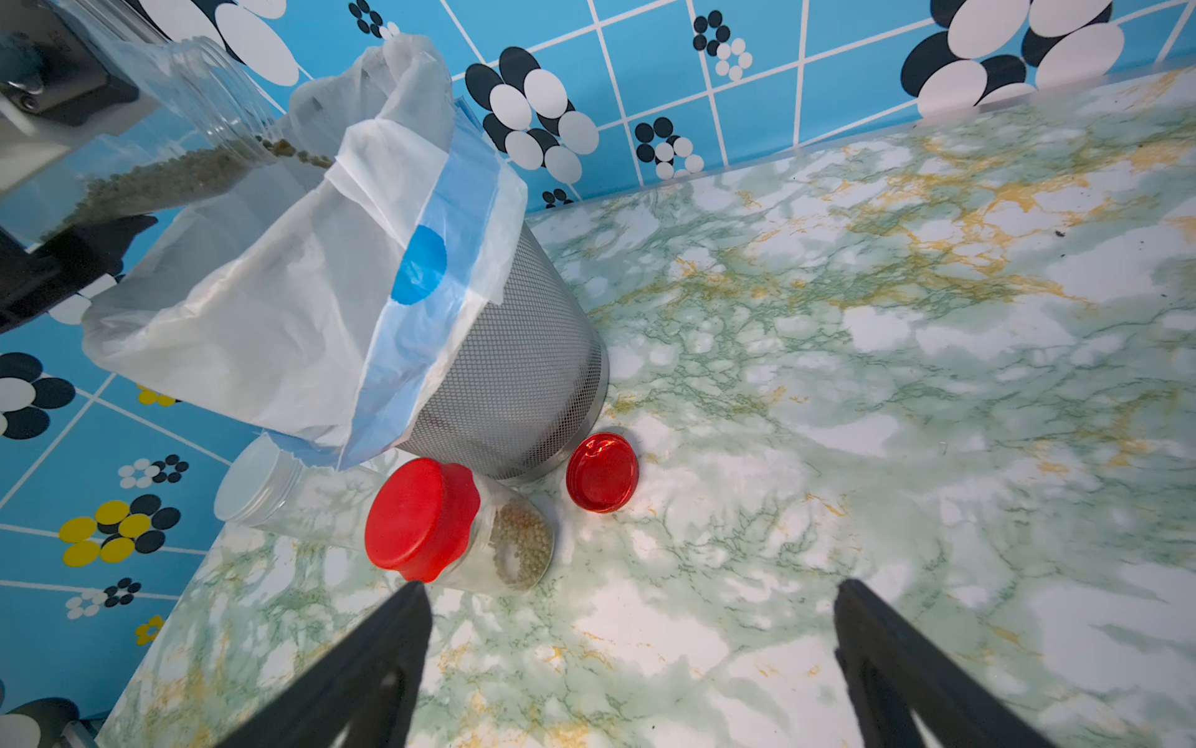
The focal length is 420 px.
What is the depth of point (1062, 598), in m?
0.22
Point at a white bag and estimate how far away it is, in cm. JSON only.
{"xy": [284, 313], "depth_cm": 18.9}
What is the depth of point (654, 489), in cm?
34.2
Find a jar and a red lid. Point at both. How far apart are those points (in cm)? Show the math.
Jar: at (455, 531), depth ≈ 26.2 cm
Red lid: at (425, 505), depth ≈ 26.0 cm
Offset in the image plane ≈ 2.4 cm
Depth offset = 26.2 - 26.0 = 0.2 cm
Total distance = √(offset in the image plane² + depth offset²) = √(2.4² + 0.2²) = 2.4 cm
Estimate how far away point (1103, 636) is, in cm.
20.8
